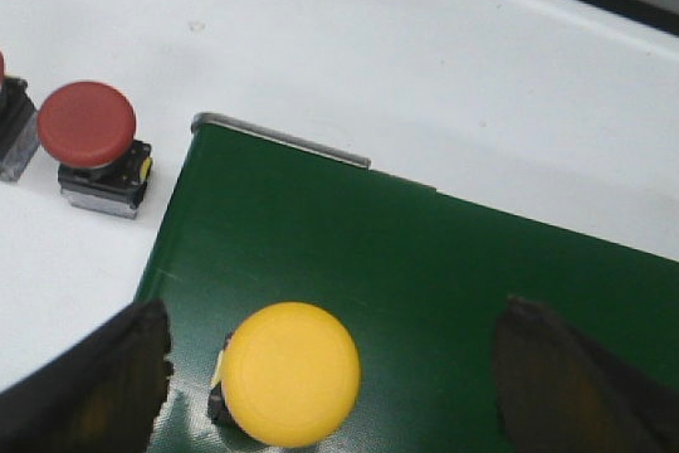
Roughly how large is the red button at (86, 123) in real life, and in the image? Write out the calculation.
True span ≈ 3.7 cm
Endpoints: (86, 82), (86, 167)
Apparent span = 167 − 82 = 85 px
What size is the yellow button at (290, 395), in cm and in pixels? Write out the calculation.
True span ≈ 3.8 cm
Endpoints: (290, 302), (290, 446)
Apparent span = 446 − 302 = 144 px
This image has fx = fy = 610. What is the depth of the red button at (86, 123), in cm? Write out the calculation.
Distance from the camera = focal length × true span / apparent span = 610 × 3.7 / 85 = 26.6 cm
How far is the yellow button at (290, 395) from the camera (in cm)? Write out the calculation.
Distance from the camera = focal length × true span / apparent span = 610 × 3.8 / 144 = 16.1 cm
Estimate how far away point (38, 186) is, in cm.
31.5
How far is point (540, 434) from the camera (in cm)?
9.9
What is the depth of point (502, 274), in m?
0.270
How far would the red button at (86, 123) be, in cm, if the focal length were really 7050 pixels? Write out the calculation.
Distance from the camera = focal length × true span / apparent span = 7050 × 3.7 / 85 = 306.9 cm
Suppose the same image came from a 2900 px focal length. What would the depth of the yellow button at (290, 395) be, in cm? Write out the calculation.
Distance from the camera = focal length × true span / apparent span = 2900 × 3.8 / 144 = 76.5 cm
